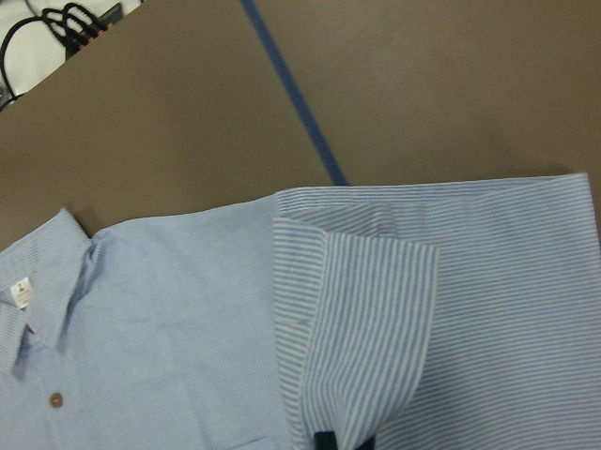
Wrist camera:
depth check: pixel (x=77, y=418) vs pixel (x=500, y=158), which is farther Looks like pixel (x=77, y=418).
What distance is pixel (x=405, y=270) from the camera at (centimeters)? I'd estimate 16.5 centimeters.
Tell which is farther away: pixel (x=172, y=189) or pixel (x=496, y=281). Farther: pixel (x=172, y=189)
